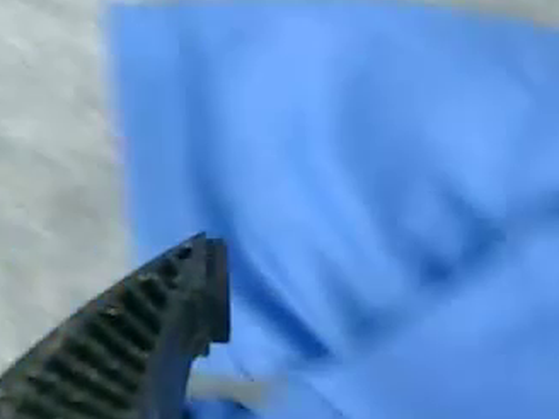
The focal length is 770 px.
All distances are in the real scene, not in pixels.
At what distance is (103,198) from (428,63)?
0.09 meters

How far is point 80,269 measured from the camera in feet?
0.69

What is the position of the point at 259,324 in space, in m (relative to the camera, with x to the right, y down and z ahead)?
(-0.005, 0.030, 0.203)

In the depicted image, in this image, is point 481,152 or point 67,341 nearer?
point 67,341

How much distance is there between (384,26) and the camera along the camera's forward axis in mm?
178

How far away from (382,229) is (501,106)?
0.04 m

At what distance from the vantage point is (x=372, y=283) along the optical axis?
19.7 cm

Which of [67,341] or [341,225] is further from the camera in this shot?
[341,225]

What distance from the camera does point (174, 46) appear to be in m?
0.18

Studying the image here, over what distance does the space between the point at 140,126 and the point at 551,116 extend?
0.10 meters

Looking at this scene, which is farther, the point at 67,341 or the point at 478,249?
the point at 478,249

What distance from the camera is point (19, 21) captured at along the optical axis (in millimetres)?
187

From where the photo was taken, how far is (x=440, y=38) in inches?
6.98

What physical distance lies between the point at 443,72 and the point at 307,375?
0.09 m

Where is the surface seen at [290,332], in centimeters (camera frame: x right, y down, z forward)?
(0.3, 3.2, 20.4)

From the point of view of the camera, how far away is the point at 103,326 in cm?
10.6

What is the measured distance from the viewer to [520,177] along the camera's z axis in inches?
7.35
